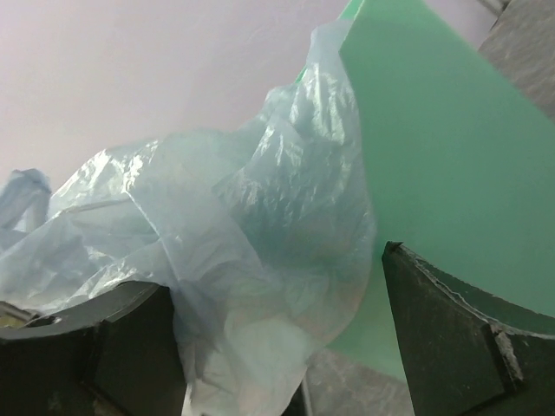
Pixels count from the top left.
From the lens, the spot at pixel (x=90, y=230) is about 0.120 m away.
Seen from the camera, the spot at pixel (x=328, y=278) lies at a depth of 0.133 m.
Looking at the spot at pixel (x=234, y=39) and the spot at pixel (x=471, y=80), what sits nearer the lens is the spot at pixel (x=471, y=80).
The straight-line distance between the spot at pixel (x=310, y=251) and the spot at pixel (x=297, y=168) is 0.029 m.
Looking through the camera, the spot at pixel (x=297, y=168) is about 0.130 m away.
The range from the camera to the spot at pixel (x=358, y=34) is 0.156 m.
